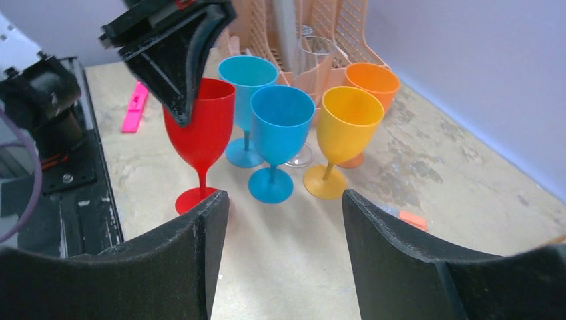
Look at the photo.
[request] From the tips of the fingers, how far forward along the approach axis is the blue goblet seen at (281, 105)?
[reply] Depth-wise, along the approach, the blue goblet seen at (281, 105) lies in front of the fingers by 23.8 cm.
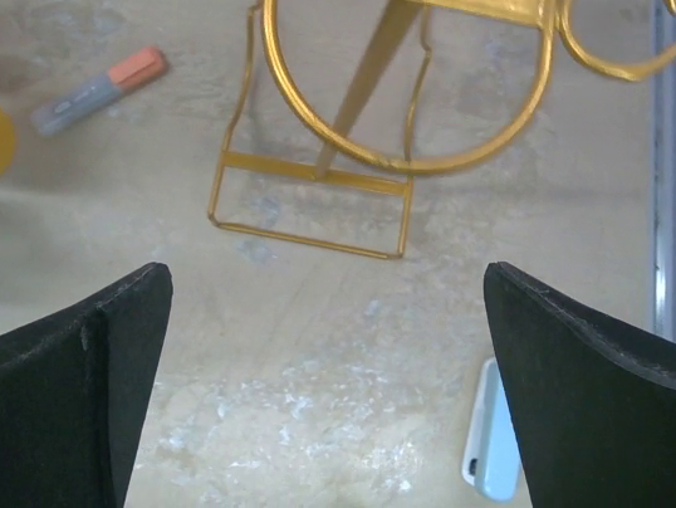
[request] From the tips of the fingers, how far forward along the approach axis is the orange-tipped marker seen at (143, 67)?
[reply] Depth-wise, along the approach, the orange-tipped marker seen at (143, 67) lies in front of the fingers by 30.0 cm.
